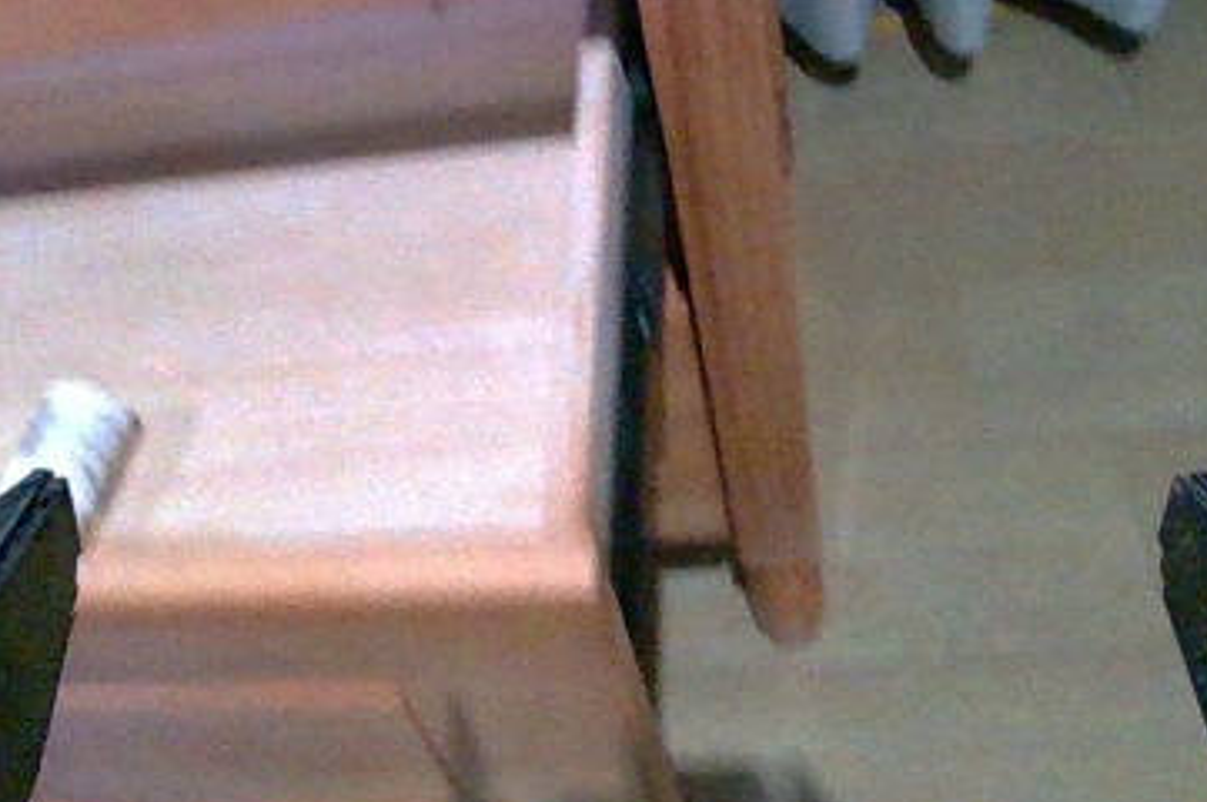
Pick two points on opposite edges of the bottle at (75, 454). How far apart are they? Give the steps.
Physical span ≈ 3.6 cm
Edge pixels: (23, 428), (122, 478)
Span in pixels = √((122 − 23)² + (478 − 428)²) = 111 px
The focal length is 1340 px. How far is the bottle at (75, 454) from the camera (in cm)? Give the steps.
Distance = focal length × physical span / span in pixels = 1340 × 3.6 / 111 = 43.5 cm
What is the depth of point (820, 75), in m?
1.00
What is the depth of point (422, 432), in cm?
43.9
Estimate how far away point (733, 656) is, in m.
0.68
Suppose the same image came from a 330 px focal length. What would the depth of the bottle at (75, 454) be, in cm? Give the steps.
Distance = focal length × physical span / span in pixels = 330 × 3.6 / 111 = 10.7 cm
